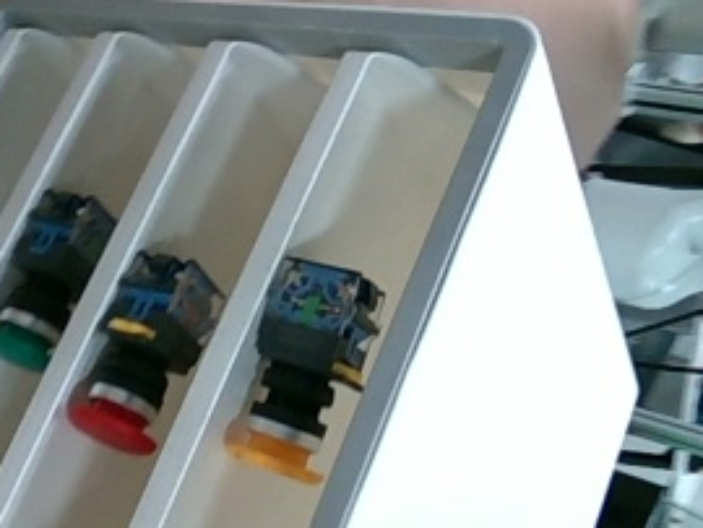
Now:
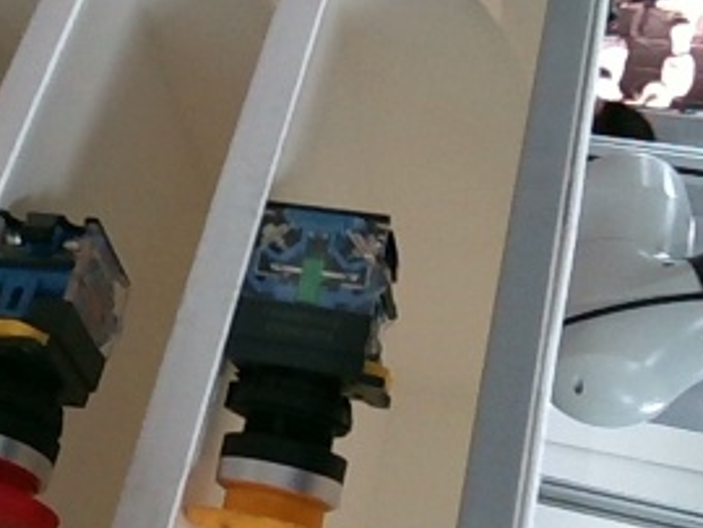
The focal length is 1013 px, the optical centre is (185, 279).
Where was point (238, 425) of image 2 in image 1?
[263, 396]
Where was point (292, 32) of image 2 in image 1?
[317, 146]
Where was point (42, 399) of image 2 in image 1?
[153, 370]
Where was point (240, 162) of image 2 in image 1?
[271, 233]
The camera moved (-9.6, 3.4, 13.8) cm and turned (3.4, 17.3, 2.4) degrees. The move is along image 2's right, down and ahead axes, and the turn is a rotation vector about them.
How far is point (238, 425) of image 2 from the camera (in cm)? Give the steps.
In image 1: (263, 396)
Lens distortion: small
With the camera's turn undone = (263, 396) rotated by (-3.4, -17.3, -2.4) degrees = (-41, 464)
Parallax in x = -41 - 238 = -279 px
Pixels from centre = -41 - 185 = -226 px
Depth = (focal length * move right - pixels from centre * move ahead) / parallax = (1013 * (-9.6) - (-226) * 13.8) / (-279) = (-9724.8 - (-3118.8)) / (-279) = -6606 / (-279) = 23.7 cm
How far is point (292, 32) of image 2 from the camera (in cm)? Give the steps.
In image 1: (317, 146)
Lens distortion: small
With the camera's turn undone = (317, 146) rotated by (-3.4, -17.3, -2.4) degrees = (4, 207)
Parallax in x = 4 - 292 = -288 px
Pixels from centre = 4 - 185 = -181 px
Depth = (focal length * move right - pixels from centre * move ahead) / parallax = (1013 * (-9.6) - (-181) * 13.8) / (-288) = (-9724.8 - (-2497.8)) / (-288) = -7227 / (-288) = 25.1 cm
